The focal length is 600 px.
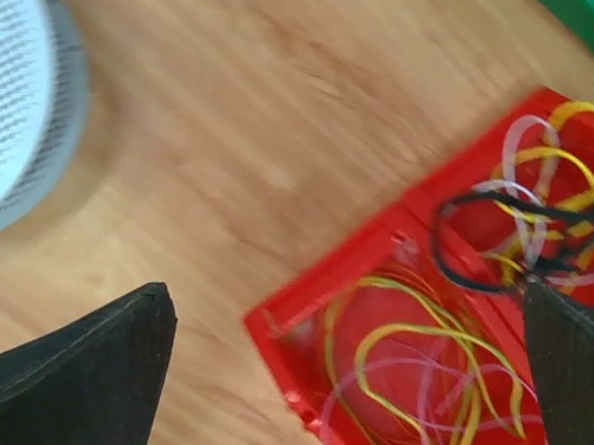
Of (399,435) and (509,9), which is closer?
(399,435)

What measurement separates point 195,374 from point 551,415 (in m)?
0.305

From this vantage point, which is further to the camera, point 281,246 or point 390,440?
point 281,246

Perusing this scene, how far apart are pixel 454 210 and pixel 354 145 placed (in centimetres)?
8.3

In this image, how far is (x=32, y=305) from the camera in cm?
38.2

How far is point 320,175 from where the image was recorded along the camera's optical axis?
39.1 cm

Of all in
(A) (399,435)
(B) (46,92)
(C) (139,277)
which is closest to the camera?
(B) (46,92)

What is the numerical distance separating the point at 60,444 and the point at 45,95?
0.256 metres

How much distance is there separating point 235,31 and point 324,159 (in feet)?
0.321

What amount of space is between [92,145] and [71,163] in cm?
1.7

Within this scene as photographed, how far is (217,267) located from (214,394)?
83 millimetres

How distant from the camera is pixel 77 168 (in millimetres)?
379

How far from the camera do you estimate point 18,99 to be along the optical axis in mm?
309

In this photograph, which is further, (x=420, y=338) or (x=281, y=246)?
(x=281, y=246)

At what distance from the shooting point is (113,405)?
109mm

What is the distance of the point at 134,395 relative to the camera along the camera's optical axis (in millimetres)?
119

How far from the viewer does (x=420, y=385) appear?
13.86 inches

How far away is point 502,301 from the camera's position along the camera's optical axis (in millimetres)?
325

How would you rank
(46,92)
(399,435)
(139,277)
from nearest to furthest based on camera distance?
(46,92) → (399,435) → (139,277)

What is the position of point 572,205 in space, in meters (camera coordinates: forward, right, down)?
(0.340, 0.163, -0.010)

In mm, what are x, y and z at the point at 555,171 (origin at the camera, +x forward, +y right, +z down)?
(364, 164, -32)

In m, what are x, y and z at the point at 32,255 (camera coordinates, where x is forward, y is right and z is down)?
(0.380, -0.161, 0.020)

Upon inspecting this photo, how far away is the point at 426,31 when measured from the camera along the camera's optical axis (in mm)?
391
